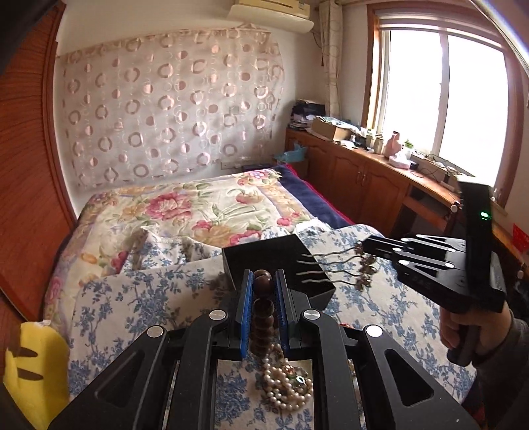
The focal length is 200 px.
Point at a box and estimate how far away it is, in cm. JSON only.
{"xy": [278, 253], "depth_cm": 33.7}
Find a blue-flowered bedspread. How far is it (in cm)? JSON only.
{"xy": [114, 308], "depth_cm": 24.6}
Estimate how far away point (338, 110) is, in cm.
182.8
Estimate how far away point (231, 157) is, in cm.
206.1
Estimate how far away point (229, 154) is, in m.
2.038
